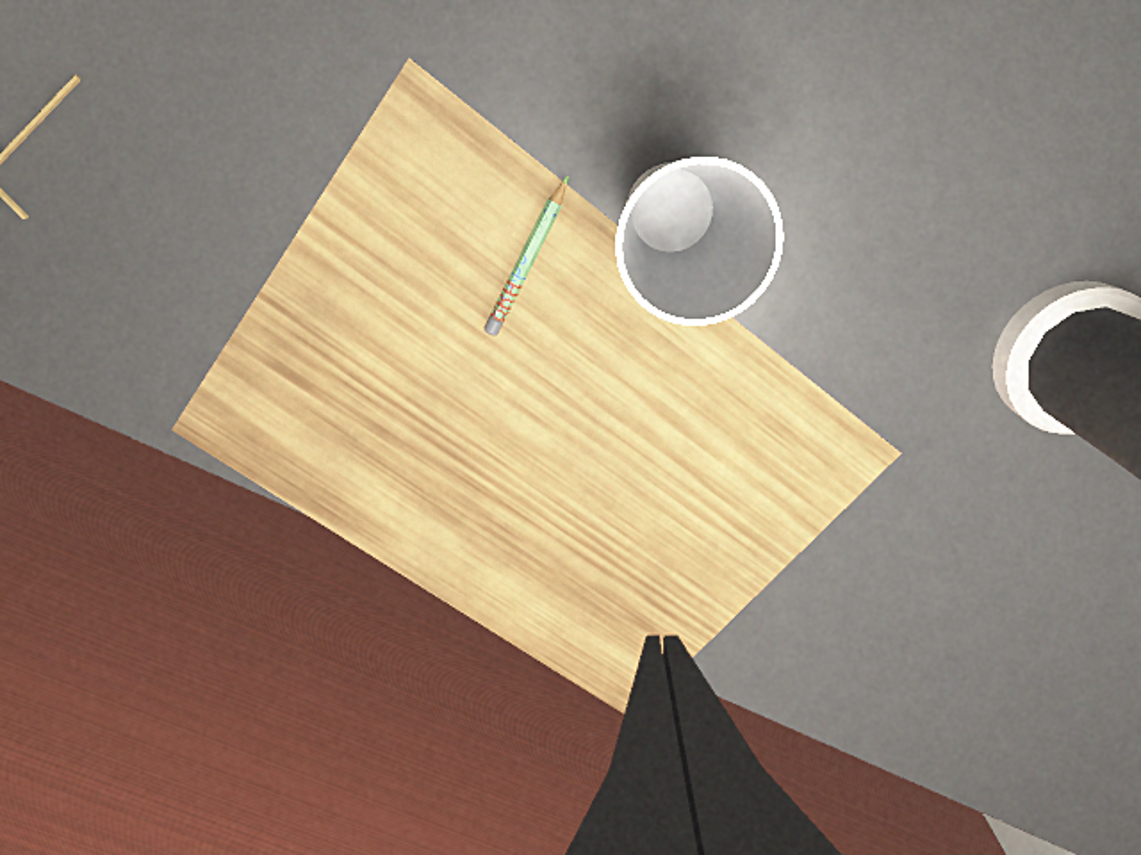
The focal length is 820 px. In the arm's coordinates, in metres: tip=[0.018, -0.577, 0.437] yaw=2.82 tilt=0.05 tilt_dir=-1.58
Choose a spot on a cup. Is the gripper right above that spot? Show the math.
Cup: pixel (697, 239)
Spot straight below the gripper: (597, 250)
Error right in the image ≈ 0.057 m
Error up in the image ≈ 0.005 m
Image right, in the arm's axes = (cos(yaw), sin(yaw)) = (cos(2.82), sin(2.82)) = (-0.949, 0.316)
Image up, in the arm's axes = (-sin(yaw), cos(yaw)) = (-0.316, -0.949)
Move = error right × image right + error up × image up = 0.057 × (-0.949, 0.316) + 0.005 × (-0.316, -0.949) = (-0.056, 0.013) m
Goal = tip + move = (0.018, -0.577) + (-0.056, 0.013) = (-0.038, -0.564) m
Distance to move = √((-0.056)² + 0.013²) = 0.057 m
Lined up (within 0.02 m)? 0.057 ≥ 0.02, so no
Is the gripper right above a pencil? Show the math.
Pencil: pixel (526, 260)
Spot straight below the gripper: (597, 250)
Error right in the image ≈ -0.040 m
Error up in the image ≈ -0.004 m
Image right, in the arm's axes = (cos(yaw), sin(yaw)) = (cos(2.82), sin(2.82)) = (-0.949, 0.316)
Image up, in the arm's axes = (-sin(yaw), cos(yaw)) = (-0.316, -0.949)
Move = error right × image right + error up × image up = -0.040 × (-0.949, 0.316) + (-0.004) × (-0.316, -0.949) = (0.039, -0.009) m
Goal = tip + move = (0.018, -0.577) + (0.039, -0.009) = (0.057, -0.586) m
Distance to move = √(0.039² + (-0.009)²) = 0.040 m
Lined up (within 0.02 m)? 0.040 ≥ 0.02, so no
